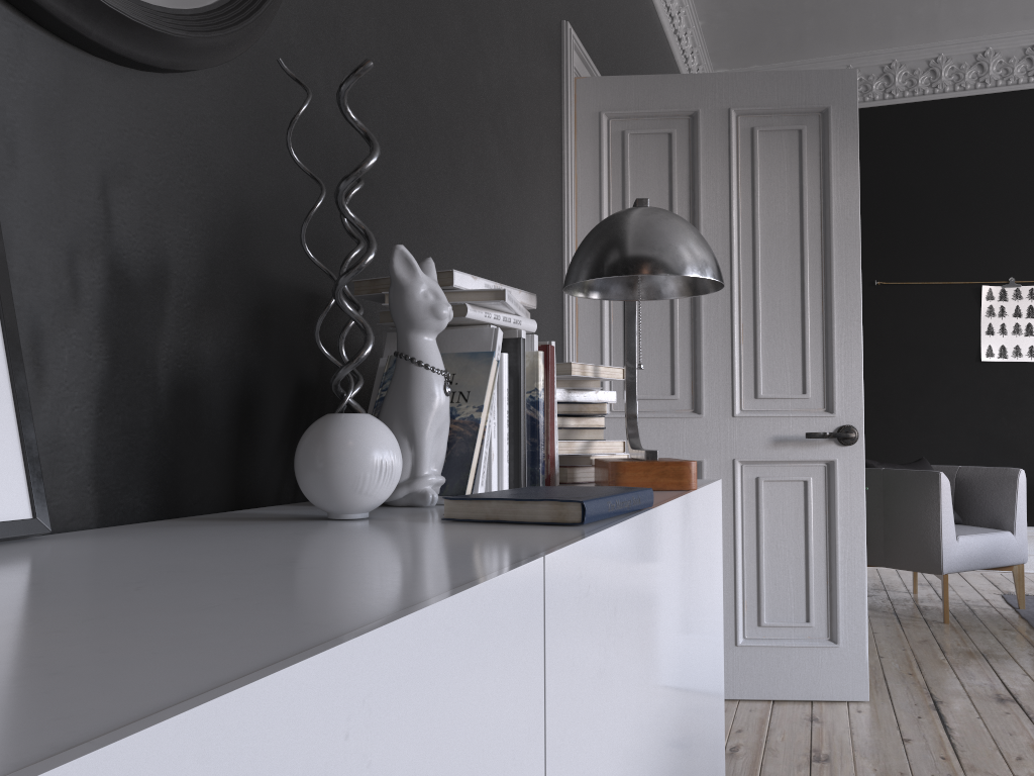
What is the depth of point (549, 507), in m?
1.19
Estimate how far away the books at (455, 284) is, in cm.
170.9
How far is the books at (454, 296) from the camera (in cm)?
170.0
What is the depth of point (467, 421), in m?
1.50
